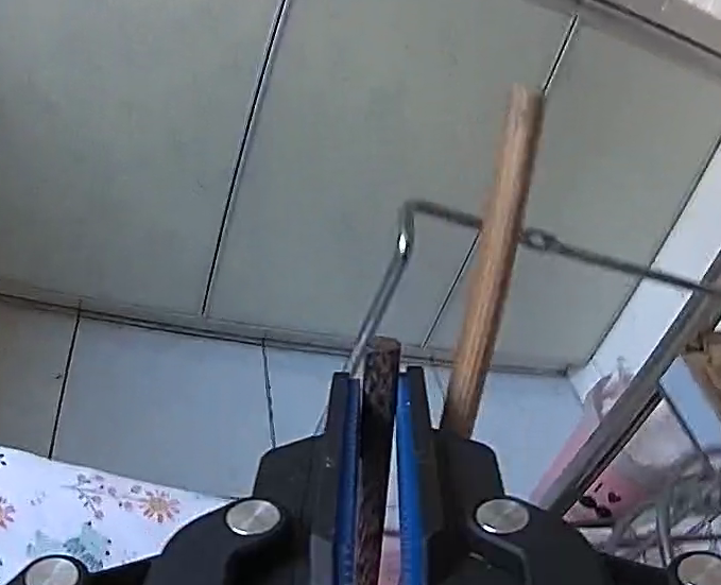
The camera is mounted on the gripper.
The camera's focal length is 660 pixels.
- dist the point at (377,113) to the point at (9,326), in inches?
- 26.5 in
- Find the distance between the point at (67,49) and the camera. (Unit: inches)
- 28.9 in
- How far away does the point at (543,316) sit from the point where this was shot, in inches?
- 47.3 in
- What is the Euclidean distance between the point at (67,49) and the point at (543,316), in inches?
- 36.5 in
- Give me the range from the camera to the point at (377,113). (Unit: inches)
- 34.3 in
